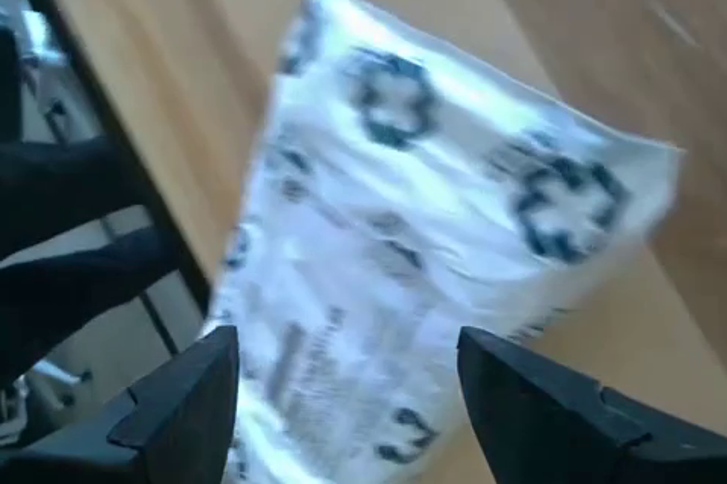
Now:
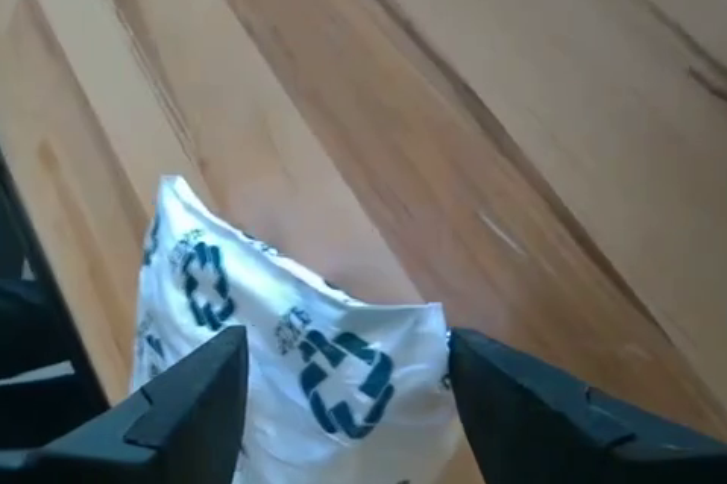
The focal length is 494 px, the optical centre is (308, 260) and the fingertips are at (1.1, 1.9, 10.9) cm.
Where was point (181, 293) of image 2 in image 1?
[352, 108]
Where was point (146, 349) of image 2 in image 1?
[282, 166]
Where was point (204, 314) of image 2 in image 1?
[385, 132]
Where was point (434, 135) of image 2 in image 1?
out of view
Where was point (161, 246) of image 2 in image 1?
[323, 55]
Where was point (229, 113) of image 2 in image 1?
out of view
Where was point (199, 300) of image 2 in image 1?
[380, 117]
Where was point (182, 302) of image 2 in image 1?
[353, 117]
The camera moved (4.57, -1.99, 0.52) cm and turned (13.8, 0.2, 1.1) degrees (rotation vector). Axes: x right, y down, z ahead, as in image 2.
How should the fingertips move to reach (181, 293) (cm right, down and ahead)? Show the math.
Match in image 1: (352, 108)
Lens distortion: small
Without the rotation = (352, 108) rotated by (-13.8, -0.2, -1.1) degrees = (347, 231)
Disparity in x = 347 - 181 = 166 px
Pixels from centre = 347 - 308 = 39 px
Depth = (focal length × move right - pixels from centre × move ahead) / disparity = (494 × 4.57 - 39 × 0.52) / 166 = (2257.58 - 20.28) / 166 = 2237.3 / 166 = 13.5 cm
Right of the camera = (x - centre x) × depth / focal length = (181 - 308) × 13.5 / 494 = -3.5 cm
Down from the camera = (y - centre y) × depth / focal length = (293 - 260) × 13.5 / 494 = 0.9 cm
Offset = (right, down, depth) - fingertips = (-3.5, 0.9, 13.5) - (1.1, 1.9, 10.9) = (-4.6, -1.0, 2.6) cm
Between the fingers? no
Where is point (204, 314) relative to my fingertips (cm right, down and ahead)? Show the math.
Match in image 1: (385, 132)
Lens distortion: small
Without the rotation = (385, 132) rotated by (-13.8, -0.2, -1.1) degrees = (380, 252)
Disparity in x = 380 - 204 = 176 px
Pixels from centre = 380 - 308 = 72 px
Depth = (focal length × move right - pixels from centre × move ahead) / disparity = (494 × 4.57 - 72 × 0.52) / 176 = (2257.58 - 37.44) / 176 = 2220.14 / 176 = 12.6 cm
Right of the camera = (x - centre x) × depth / focal length = (204 - 308) × 12.6 / 494 = -2.7 cm
Down from the camera = (y - centre y) × depth / focal length = (314 - 260) × 12.6 / 494 = 1.4 cm
Offset = (right, down, depth) - fingertips = (-2.7, 1.4, 12.6) - (1.1, 1.9, 10.9) = (-3.8, -0.5, 1.7) cm
Between the fingers? no
